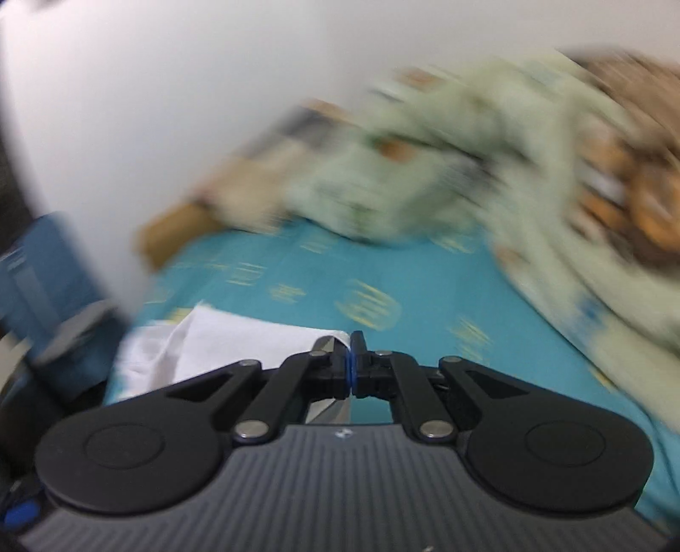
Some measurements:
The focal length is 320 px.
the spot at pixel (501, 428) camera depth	0.052 m.
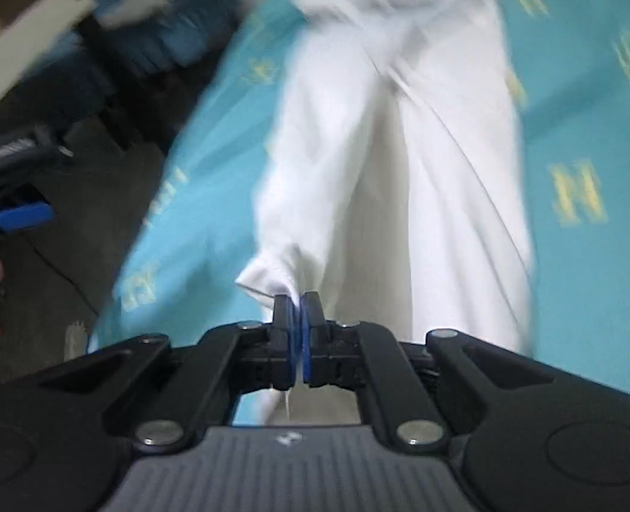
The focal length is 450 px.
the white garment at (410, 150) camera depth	0.361 m.
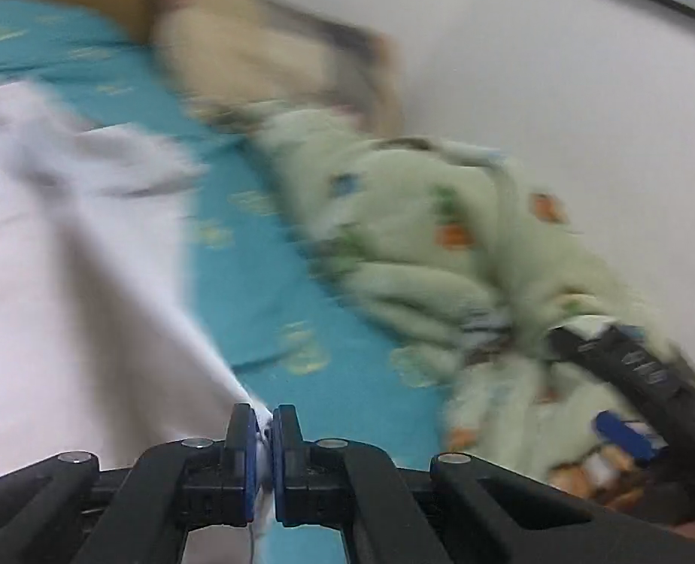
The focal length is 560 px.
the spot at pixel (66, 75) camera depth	0.683 m.
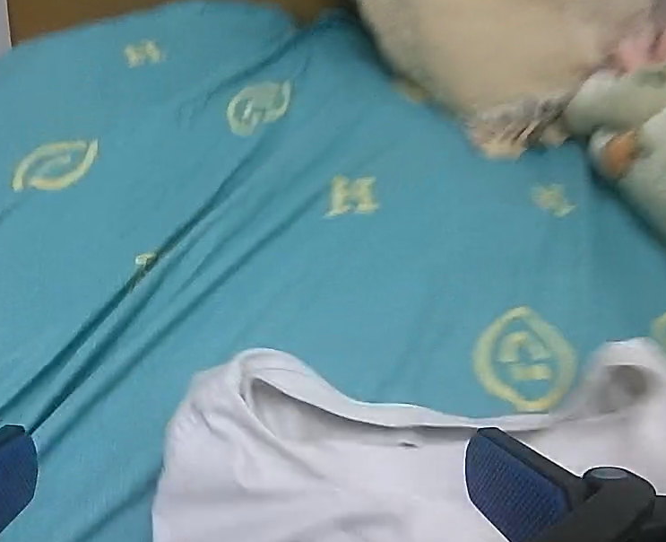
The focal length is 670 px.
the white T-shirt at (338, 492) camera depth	0.250 m.
